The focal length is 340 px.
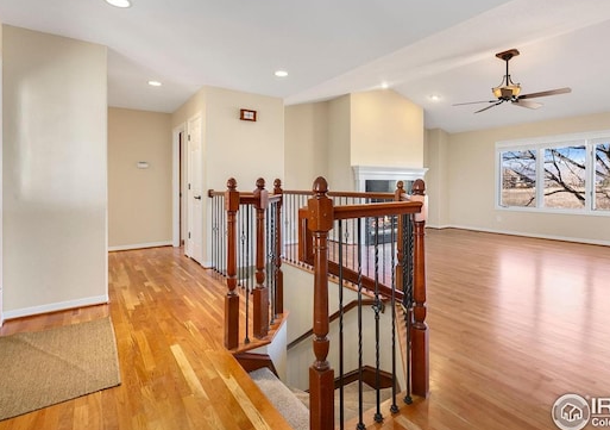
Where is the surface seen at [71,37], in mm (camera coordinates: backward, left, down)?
(-2962, 2035, -1560)

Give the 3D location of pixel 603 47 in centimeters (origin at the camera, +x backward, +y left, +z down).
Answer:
(-421, -396, -223)

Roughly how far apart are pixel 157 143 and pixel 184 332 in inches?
164

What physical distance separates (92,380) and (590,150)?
8174 mm

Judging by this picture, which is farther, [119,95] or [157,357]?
[119,95]

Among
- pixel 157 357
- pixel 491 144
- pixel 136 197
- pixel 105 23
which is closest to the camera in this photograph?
pixel 157 357

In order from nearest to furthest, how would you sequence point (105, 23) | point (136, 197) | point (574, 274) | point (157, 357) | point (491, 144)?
1. point (157, 357)
2. point (105, 23)
3. point (574, 274)
4. point (136, 197)
5. point (491, 144)

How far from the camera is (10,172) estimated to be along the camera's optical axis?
2805 mm

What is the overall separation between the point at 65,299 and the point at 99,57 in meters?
2.20

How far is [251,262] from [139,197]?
2407 millimetres

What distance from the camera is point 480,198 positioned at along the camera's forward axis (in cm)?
795

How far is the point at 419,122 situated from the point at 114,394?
7089 millimetres

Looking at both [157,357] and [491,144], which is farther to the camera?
[491,144]

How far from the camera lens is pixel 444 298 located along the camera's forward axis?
133 inches

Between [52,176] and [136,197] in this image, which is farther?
[136,197]

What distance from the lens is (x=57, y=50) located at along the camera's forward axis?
2925mm

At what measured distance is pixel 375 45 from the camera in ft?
10.1

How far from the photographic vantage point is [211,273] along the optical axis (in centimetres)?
422

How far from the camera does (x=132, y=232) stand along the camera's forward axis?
5657mm

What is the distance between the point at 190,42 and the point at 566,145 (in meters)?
7.21

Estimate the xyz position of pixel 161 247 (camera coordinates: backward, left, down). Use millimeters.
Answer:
(-5898, 2449, 533)

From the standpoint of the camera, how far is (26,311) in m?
2.95

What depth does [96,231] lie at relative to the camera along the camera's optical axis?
319 cm
